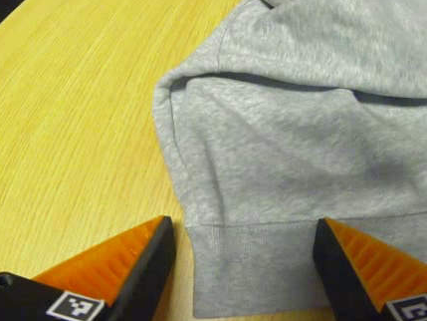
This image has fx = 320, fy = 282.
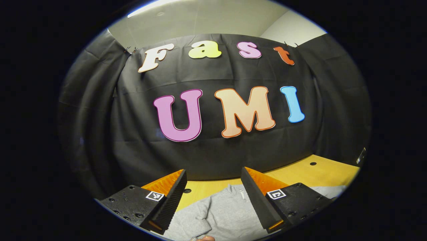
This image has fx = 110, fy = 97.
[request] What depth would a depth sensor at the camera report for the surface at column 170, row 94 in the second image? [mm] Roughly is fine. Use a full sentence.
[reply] The range from the camera to the surface at column 170, row 94 in the second image is 580 millimetres.
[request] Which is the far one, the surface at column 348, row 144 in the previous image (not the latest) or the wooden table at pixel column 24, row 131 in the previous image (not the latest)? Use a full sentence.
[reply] Between the surface at column 348, row 144 in the previous image (not the latest) and the wooden table at pixel column 24, row 131 in the previous image (not the latest), the greater distance from the camera belongs to the wooden table at pixel column 24, row 131 in the previous image (not the latest).
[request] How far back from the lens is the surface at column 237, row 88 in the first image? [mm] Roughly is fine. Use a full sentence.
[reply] The distance from the camera to the surface at column 237, row 88 in the first image comes out to 192 millimetres.
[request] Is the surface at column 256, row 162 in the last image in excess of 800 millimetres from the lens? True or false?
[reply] false
